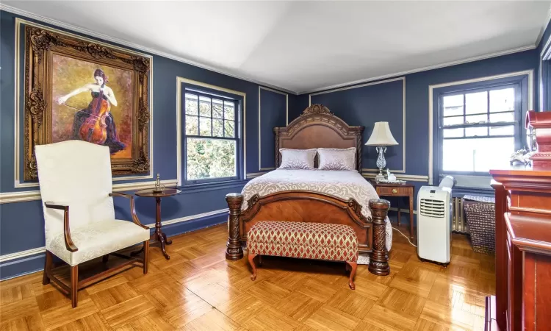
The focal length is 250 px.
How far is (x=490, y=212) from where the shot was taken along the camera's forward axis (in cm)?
289

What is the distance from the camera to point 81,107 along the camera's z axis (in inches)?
110

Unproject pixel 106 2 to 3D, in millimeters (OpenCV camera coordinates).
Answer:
(-1525, -1472, 2285)

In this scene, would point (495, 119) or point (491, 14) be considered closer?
point (491, 14)

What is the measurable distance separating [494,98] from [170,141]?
15.1ft

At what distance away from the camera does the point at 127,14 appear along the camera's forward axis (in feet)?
8.14

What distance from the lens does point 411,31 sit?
9.23 feet

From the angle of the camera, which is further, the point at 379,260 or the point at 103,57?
the point at 103,57

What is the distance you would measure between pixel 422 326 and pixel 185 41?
11.8 ft

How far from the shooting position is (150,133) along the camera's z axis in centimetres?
339

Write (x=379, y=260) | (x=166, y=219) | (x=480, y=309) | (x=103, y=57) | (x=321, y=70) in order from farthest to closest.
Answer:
(x=321, y=70), (x=166, y=219), (x=103, y=57), (x=379, y=260), (x=480, y=309)

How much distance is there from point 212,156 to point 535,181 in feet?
12.8

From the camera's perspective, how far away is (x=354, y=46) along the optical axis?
3211 millimetres

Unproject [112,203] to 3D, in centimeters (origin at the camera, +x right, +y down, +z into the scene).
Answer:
(-171, 40, 265)

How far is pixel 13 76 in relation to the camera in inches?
94.5

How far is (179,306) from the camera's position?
194 centimetres

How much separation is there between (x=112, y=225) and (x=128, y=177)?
0.94m

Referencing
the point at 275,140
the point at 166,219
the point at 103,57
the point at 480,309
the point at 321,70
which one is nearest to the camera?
the point at 480,309

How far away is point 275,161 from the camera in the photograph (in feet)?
16.9

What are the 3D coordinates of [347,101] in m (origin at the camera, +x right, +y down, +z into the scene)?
(1.39, -1.22, 4.84)

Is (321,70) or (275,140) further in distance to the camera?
(275,140)

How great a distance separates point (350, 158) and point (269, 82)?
2.11m

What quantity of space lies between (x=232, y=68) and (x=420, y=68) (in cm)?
297
